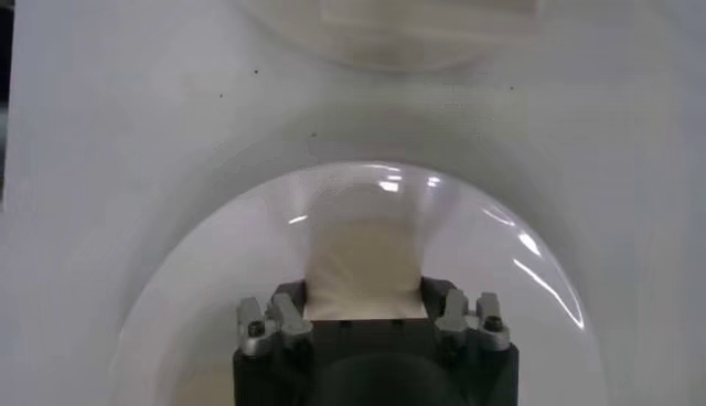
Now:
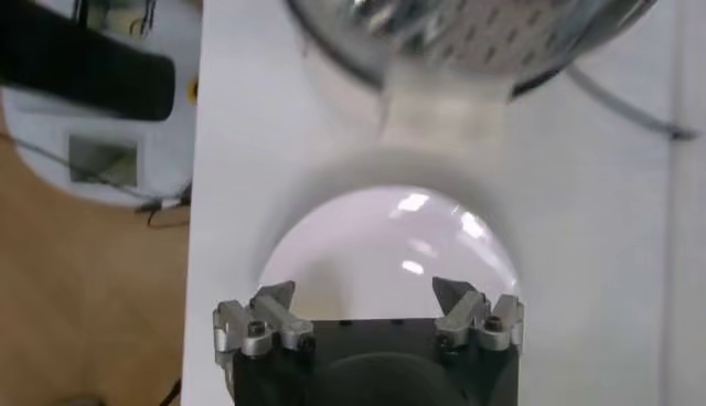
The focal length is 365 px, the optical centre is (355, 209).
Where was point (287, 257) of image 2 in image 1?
[178, 293]
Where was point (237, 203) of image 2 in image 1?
[94, 203]
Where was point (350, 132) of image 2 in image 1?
[286, 79]
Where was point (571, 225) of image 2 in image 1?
[644, 213]
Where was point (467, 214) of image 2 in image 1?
[486, 201]
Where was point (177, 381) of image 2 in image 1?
out of view
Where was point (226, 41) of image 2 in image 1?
out of view
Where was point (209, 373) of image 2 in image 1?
out of view
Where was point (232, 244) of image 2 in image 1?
[85, 274]
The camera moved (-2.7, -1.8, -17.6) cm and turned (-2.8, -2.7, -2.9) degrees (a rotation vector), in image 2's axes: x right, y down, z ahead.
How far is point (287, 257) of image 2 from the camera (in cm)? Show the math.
In image 1: (178, 293)
Lens distortion: small
Without the rotation = (178, 293) rotated by (2.8, 2.7, 2.9) degrees = (197, 265)
Disparity in x = 197 - 287 = -90 px
Pixels from centre = 197 - 355 = -158 px
Depth = (focal length × move right - pixels from centre × move ahead) / disparity = (365 × (-2.7) - (-158) × (-17.6)) / (-90) = (-985.5 - 2780.8) / (-90) = -3766.3 / (-90) = 41.8 cm
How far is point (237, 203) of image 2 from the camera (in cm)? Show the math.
In image 1: (94, 203)
Lens distortion: small
Without the rotation = (94, 203) rotated by (2.8, 2.7, 2.9) degrees = (120, 173)
Disparity in x = 120 - 237 = -117 px
Pixels from centre = 120 - 355 = -235 px
Depth = (focal length × move right - pixels from centre × move ahead) / disparity = (365 × (-2.7) - (-235) × (-17.6)) / (-117) = (-985.5 - 4136) / (-117) = -5121.5 / (-117) = 43.8 cm
